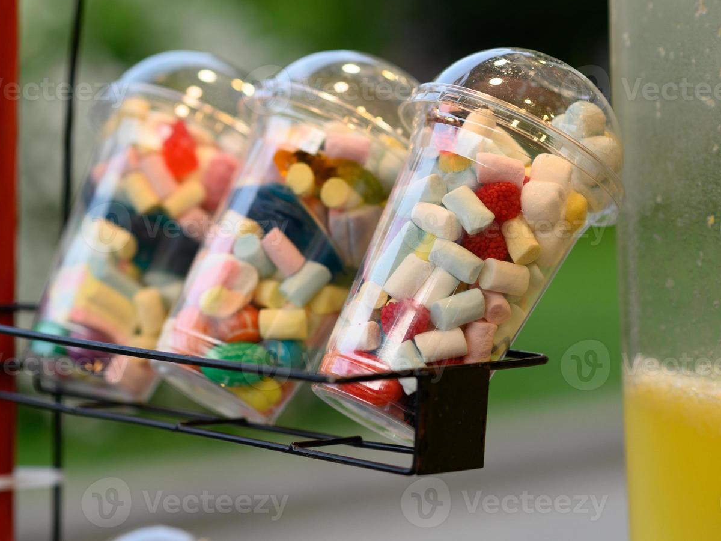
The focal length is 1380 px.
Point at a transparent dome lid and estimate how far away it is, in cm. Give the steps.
Pixel: (534, 107)
Endpoints: (442, 71), (621, 144)
Span in the image = √((621 − 442)² + (144 − 71)²) = 193 px
True span ≈ 8.8 cm
Depth = focal length × true span / span in the image = 1380 × 8.8 / 193 = 62.9 cm
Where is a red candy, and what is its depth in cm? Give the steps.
Pixel: (180, 151)
Endpoints: (178, 121), (182, 180)
Span in the image = √((182 − 178)² + (180 − 121)²) = 59 px
True span ≈ 3.3 cm
Depth = focal length × true span / span in the image = 1380 × 3.3 / 59 = 77.2 cm
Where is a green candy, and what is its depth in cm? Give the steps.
Pixel: (237, 357)
Endpoints: (202, 372), (268, 354)
Span in the image = √((268 − 202)² + (372 − 354)²) = 68 px
True span ≈ 3.5 cm
Depth = focal length × true span / span in the image = 1380 × 3.5 / 68 = 71.0 cm
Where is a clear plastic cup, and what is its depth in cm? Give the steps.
Pixel: (472, 224)
Endpoints: (358, 421), (568, 67)
Span in the image = √((568 − 358)² + (421 − 67)²) = 412 px
True span ≈ 18.5 cm
Depth = focal length × true span / span in the image = 1380 × 18.5 / 412 = 62.0 cm
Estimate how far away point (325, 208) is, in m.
0.702
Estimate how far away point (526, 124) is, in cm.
61.9
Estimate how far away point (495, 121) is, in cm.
62.3
